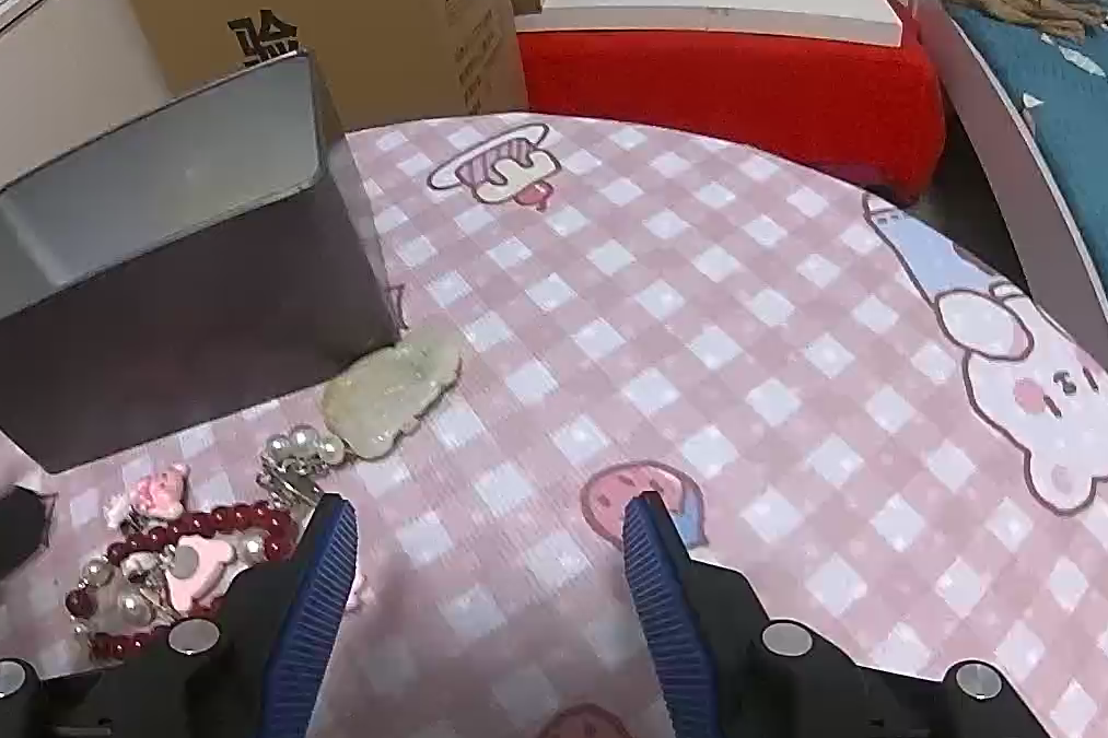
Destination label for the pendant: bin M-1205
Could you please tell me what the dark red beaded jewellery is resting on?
The checked tablecloth

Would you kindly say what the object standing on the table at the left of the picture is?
It is an open, dark box or bin with a pale interior.

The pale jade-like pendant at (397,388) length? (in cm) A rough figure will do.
5

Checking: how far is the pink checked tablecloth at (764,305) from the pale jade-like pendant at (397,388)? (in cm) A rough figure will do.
11

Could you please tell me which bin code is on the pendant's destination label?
The destination label gives the bin code M-1205.

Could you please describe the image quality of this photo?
The photo is a little soft and grainy, but the main objects can still be made out.

